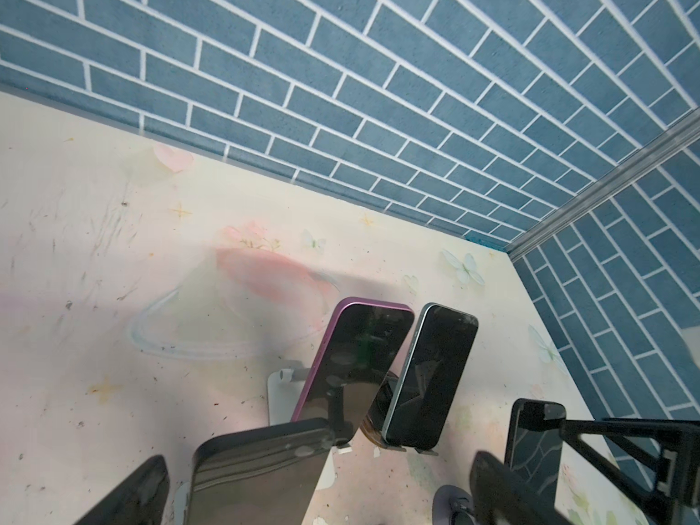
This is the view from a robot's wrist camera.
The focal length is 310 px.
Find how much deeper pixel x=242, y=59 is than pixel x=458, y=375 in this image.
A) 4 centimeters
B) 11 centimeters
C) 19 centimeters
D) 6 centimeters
D) 6 centimeters
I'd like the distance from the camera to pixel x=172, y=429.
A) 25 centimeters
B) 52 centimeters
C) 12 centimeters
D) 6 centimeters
A) 25 centimeters
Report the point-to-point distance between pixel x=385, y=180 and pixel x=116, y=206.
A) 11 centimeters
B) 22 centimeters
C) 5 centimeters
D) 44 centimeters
D) 44 centimeters
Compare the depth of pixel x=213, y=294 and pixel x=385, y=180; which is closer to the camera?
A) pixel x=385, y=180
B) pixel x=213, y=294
B) pixel x=213, y=294
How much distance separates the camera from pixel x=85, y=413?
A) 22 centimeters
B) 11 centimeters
A) 22 centimeters
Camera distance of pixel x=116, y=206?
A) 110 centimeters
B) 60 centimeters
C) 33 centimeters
C) 33 centimeters
